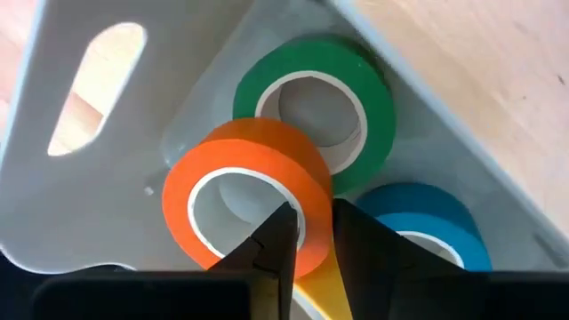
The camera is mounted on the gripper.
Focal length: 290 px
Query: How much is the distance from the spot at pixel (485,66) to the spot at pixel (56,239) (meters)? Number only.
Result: 0.182
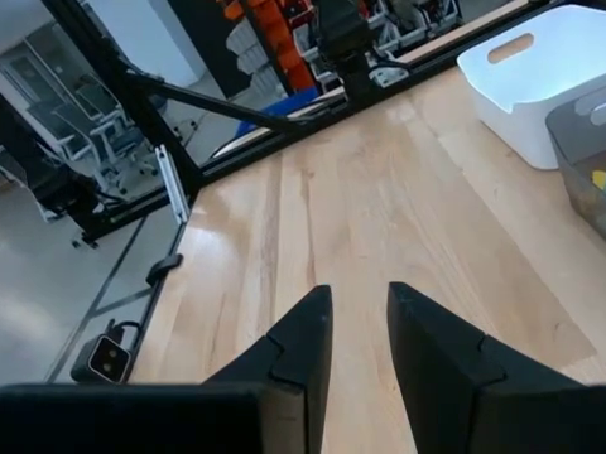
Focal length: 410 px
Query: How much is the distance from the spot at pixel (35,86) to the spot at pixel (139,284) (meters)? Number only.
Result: 2.931
